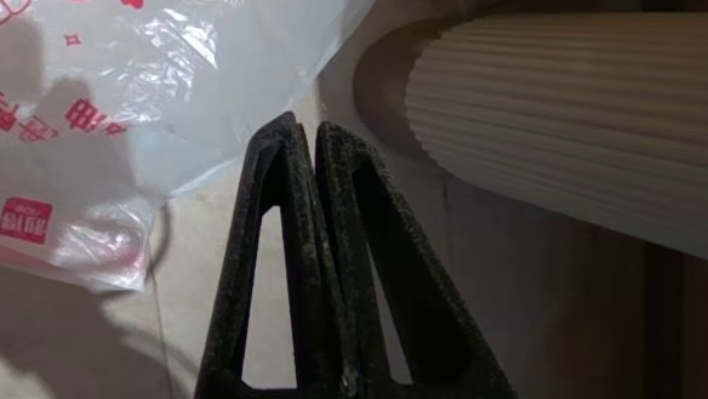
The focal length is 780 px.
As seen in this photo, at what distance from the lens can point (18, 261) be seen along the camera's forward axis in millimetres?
595

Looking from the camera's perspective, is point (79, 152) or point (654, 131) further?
point (79, 152)

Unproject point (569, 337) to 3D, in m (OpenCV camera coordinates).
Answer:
(0.239, 0.157, 0.926)

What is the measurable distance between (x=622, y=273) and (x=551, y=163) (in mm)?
468

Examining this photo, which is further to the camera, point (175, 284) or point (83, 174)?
point (175, 284)

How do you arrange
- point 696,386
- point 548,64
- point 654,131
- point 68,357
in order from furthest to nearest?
point 696,386
point 68,357
point 548,64
point 654,131

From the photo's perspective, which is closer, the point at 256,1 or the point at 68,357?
the point at 256,1

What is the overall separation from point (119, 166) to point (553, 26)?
1.070 feet

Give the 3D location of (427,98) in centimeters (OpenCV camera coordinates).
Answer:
(5.6, -8.0, 62.9)

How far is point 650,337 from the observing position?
97.9 cm

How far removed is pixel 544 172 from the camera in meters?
0.54

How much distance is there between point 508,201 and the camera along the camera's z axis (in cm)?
84.9

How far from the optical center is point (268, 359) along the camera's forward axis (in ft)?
2.44

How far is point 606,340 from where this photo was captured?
3.133 feet

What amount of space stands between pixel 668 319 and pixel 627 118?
1.850 feet

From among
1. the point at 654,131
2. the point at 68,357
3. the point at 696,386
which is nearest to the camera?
the point at 654,131

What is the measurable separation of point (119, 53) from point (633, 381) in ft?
2.46

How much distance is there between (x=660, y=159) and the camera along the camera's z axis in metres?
0.45

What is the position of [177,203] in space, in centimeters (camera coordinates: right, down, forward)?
(-15.8, 0.4, 68.0)

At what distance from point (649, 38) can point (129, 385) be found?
50.5 cm

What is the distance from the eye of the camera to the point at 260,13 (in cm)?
56.0

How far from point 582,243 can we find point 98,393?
54.4 cm

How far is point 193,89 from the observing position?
1.773 ft
